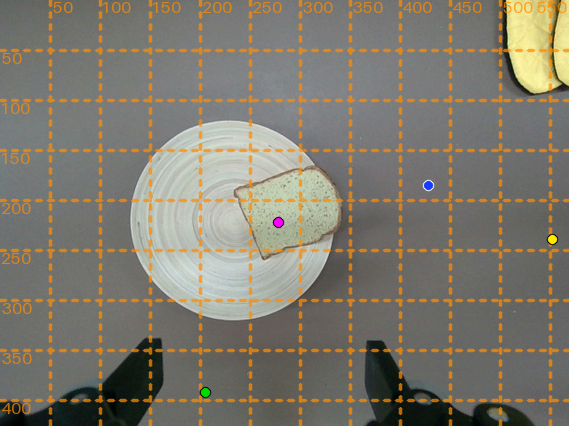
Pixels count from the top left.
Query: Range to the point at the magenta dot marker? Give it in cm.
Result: 50.1 centimeters
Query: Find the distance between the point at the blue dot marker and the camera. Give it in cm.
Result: 52.6 centimeters
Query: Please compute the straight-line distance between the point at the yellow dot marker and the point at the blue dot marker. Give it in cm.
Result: 21.5 centimeters
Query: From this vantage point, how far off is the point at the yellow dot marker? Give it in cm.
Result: 53.4 centimeters
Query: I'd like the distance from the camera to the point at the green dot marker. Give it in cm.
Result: 60.0 centimeters
